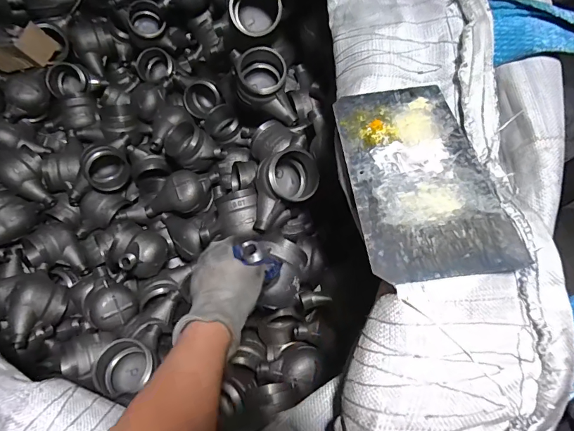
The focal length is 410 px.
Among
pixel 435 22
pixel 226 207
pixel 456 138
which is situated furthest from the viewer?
pixel 226 207

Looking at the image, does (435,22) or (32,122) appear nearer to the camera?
(435,22)

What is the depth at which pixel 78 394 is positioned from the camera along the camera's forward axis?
16.29 inches

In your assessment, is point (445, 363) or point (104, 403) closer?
point (445, 363)

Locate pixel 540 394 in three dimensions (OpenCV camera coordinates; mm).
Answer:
(193, 136, 311)

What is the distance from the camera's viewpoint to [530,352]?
32.0cm

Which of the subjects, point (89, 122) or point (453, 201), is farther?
point (89, 122)

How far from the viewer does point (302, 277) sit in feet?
2.082

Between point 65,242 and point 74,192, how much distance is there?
0.328ft

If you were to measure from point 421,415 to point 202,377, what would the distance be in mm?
172

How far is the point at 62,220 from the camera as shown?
820mm

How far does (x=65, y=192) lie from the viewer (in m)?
0.821

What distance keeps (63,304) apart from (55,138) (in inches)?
14.67

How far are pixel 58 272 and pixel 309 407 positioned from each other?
0.630 m

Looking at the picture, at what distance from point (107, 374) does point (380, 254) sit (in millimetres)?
473

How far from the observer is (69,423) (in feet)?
1.266

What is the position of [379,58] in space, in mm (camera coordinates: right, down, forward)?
(105, -178, 462)

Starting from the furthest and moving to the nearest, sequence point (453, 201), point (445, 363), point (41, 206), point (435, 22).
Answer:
point (41, 206) → point (435, 22) → point (453, 201) → point (445, 363)

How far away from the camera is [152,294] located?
0.737m

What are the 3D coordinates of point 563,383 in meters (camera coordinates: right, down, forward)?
(0.207, 0.126, 0.306)

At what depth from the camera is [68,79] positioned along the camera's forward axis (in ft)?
2.986

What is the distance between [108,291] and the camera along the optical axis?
2.304 ft

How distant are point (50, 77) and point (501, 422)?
98.0 cm
